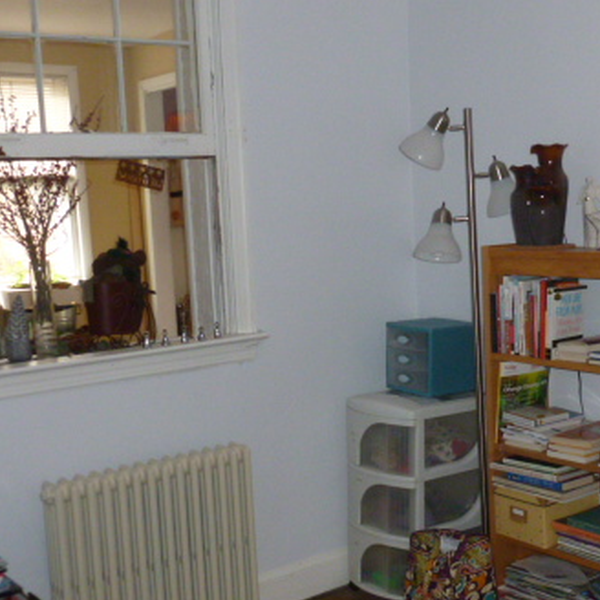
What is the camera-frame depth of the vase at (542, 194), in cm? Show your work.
Opposite edges: (539, 143), (539, 246)
True size parallel to the image plane ~ 30.7 cm
Apparent size = 246 - 143 = 103 px
Focal length ~ 950 px
Depth = focal length * true size / apparent size = 950 * 30.7 / 103 = 283.2 cm
